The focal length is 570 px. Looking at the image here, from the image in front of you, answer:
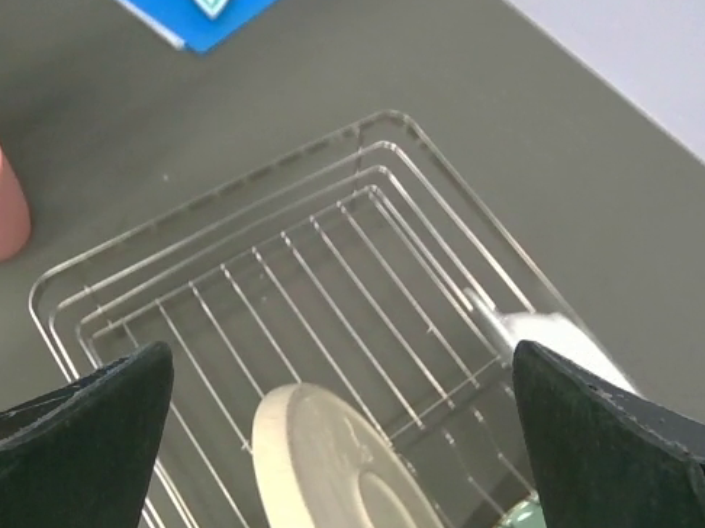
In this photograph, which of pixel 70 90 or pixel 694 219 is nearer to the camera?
pixel 70 90

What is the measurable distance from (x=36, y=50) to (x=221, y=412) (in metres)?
0.40

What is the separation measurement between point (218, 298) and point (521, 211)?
1.027 ft

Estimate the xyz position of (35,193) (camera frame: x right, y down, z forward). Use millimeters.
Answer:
(-276, -61, 494)

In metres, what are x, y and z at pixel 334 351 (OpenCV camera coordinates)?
(-0.015, 0.075, 0.484)

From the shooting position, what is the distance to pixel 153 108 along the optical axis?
551 mm

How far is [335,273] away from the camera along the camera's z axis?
0.51 m

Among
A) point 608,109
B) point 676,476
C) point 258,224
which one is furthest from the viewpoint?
point 608,109

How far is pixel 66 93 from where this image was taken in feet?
1.77

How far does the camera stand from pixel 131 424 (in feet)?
0.39

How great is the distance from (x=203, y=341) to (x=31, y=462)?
0.39m

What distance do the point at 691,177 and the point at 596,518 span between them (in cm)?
66.0

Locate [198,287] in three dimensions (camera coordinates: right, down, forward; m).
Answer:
(-0.132, 0.021, 0.485)

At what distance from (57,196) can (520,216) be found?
43.6 centimetres

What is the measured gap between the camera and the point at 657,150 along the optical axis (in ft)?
2.14

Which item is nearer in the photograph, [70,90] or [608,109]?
[70,90]

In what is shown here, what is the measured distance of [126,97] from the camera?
0.55 metres

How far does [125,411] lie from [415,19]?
0.65 metres

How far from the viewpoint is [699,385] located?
0.53m

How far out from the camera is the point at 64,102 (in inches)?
21.13

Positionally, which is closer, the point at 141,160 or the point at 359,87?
the point at 141,160

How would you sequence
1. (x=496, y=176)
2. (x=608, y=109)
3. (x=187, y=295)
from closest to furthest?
1. (x=187, y=295)
2. (x=496, y=176)
3. (x=608, y=109)

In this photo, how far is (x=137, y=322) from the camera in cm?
46.4
